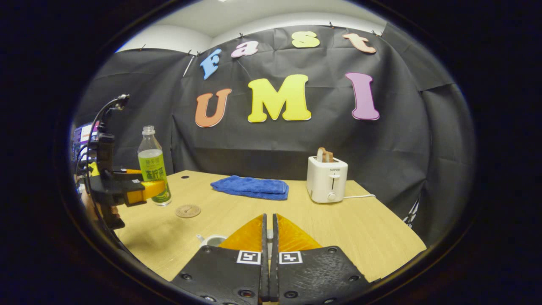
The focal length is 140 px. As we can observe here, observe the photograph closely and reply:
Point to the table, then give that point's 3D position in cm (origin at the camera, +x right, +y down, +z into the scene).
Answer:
(347,228), at (20.4, 22.4, 27.1)

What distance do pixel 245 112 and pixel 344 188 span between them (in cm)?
67.6

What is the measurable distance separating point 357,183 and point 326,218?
0.412 metres

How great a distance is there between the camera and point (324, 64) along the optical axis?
561mm

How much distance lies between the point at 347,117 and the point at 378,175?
15.43 inches

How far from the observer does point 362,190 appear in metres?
0.513

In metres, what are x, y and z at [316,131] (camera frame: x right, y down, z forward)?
(0.215, -0.136, 0.631)

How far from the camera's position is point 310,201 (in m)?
0.473

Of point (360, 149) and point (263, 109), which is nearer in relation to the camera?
point (360, 149)

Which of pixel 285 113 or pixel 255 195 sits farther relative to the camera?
pixel 285 113

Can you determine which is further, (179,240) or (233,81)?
(233,81)

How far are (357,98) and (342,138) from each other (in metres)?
0.250

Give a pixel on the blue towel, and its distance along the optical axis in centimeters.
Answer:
[251,187], 56.6 centimeters

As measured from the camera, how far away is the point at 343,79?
531 mm

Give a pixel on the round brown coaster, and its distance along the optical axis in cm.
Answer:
[188, 210], 35.7 cm

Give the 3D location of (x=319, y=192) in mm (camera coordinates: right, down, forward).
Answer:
(164, 147, 440)

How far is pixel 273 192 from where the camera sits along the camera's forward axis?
527 millimetres

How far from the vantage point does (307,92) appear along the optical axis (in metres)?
0.616

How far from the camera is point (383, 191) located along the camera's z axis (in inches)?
21.17

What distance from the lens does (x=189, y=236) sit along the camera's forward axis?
23.2 centimetres
